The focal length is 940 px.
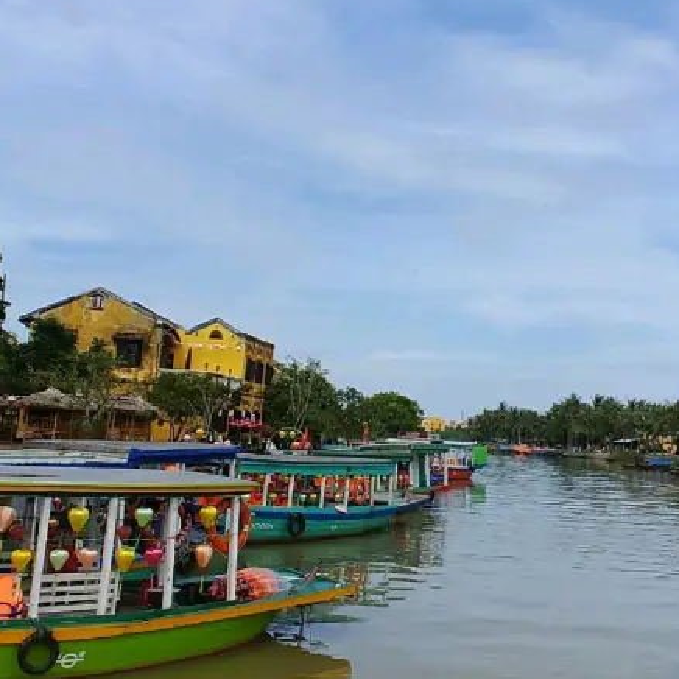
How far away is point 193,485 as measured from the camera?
1043cm

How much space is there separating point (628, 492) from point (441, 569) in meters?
29.1

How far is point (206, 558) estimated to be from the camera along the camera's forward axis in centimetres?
1127

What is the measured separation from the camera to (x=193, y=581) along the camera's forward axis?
11.5m

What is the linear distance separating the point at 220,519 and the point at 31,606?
695 centimetres

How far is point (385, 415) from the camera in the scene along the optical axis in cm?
7383

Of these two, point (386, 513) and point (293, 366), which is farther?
point (293, 366)

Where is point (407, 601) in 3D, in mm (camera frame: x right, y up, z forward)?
(1073, -4165, 15260)

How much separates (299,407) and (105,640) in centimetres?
4195

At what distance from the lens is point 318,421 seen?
5271 cm

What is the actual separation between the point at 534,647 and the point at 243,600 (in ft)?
13.2

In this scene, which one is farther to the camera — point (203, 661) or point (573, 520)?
point (573, 520)

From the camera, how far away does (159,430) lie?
45735mm

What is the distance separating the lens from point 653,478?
6056cm

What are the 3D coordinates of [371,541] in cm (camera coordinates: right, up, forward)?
(74, -469, 2227)

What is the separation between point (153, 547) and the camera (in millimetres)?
12302

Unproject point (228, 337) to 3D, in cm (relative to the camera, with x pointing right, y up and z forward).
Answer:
(-604, 13, 5083)

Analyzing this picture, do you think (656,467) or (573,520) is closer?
(573,520)

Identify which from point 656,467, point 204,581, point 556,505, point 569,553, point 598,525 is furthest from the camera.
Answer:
point 656,467

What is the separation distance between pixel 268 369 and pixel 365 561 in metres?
36.3

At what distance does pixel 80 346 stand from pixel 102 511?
115 feet

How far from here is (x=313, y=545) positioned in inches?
819

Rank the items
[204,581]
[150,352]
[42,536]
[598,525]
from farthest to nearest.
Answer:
[150,352]
[598,525]
[204,581]
[42,536]
